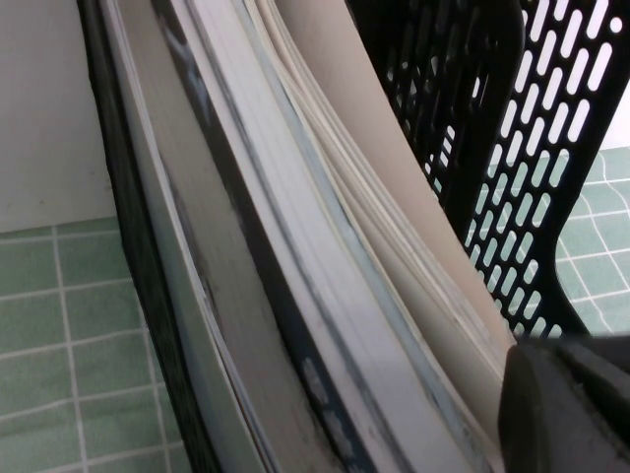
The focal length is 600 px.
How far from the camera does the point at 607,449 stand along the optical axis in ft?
0.263

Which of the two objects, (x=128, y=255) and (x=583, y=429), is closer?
(x=583, y=429)

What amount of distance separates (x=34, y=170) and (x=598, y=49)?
33.3cm

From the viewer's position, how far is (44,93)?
1.092 feet

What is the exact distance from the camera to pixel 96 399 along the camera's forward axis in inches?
15.12

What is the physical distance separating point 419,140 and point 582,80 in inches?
3.60

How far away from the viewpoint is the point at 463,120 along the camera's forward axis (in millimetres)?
321

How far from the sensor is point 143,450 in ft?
1.233

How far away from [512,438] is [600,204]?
55.3cm

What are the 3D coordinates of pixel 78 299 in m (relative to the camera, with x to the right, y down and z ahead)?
(-0.166, 0.039, 0.417)

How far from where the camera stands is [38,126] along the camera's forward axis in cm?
35.2

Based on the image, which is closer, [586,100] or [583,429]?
[583,429]

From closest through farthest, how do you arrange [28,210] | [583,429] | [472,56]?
[583,429], [472,56], [28,210]

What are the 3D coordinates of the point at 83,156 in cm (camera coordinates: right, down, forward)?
(-15.0, -5.5, 38.5)

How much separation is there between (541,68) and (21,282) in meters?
0.357

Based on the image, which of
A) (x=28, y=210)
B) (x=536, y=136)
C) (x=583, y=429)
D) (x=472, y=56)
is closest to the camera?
(x=583, y=429)

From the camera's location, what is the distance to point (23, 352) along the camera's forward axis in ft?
1.280

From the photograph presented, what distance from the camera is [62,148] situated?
1.225 feet

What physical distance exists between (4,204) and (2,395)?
0.123 meters

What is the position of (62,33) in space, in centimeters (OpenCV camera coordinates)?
(-12.8, -10.6, 30.4)

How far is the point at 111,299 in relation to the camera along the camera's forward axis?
423mm

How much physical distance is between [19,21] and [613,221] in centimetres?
53.3
